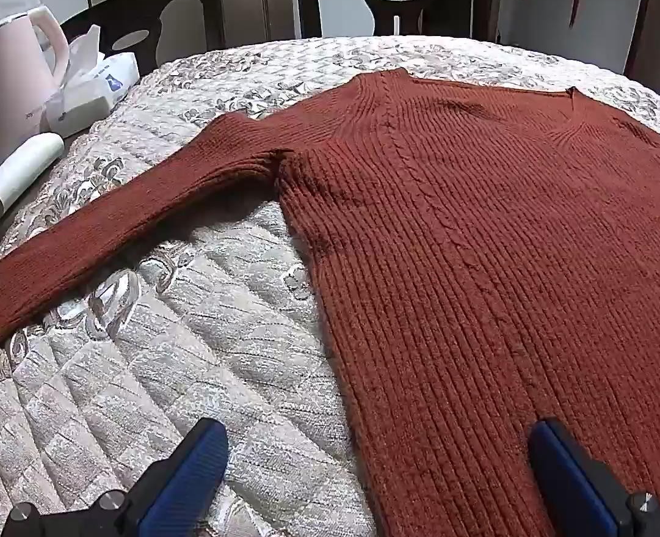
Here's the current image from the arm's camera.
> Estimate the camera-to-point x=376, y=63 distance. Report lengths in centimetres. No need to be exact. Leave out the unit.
39
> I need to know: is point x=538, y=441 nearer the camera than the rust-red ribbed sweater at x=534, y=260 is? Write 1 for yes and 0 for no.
1
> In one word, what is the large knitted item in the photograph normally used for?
Clothing
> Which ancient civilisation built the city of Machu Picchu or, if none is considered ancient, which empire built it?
Machu Picchu was built by the Inca Empire.
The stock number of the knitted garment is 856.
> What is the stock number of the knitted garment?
The stock number of the knitted garment is 856.
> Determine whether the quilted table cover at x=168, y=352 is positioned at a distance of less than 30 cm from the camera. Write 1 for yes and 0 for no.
1
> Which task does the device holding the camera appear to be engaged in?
It appears to be preparing to handle or fold a garment laid out flat.
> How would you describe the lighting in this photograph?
Fairly even indoor lighting
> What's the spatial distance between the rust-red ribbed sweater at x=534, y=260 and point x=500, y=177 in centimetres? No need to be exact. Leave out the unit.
7
